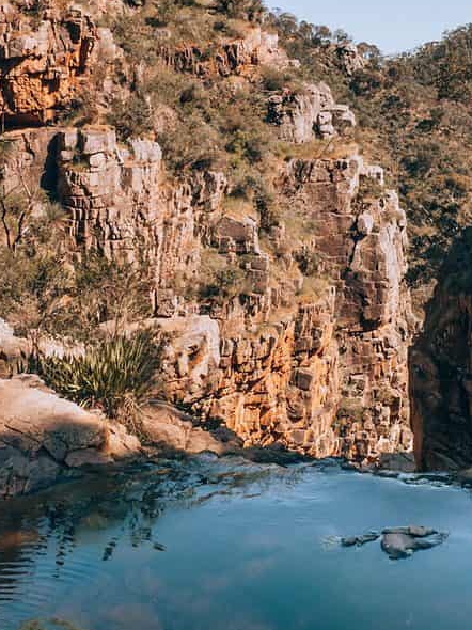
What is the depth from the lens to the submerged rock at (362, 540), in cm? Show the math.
Edge pixels: (339, 544), (380, 536)
Actual size parallel to the image plane: about 37.4 cm
Apparent size = sqrt((380 - 339)^2 + (544 - 536)^2) = 42 px
Focal length: about 710 px
Distance = focal length * actual size / apparent size = 710 * 37.4 / 42 = 632.2 cm
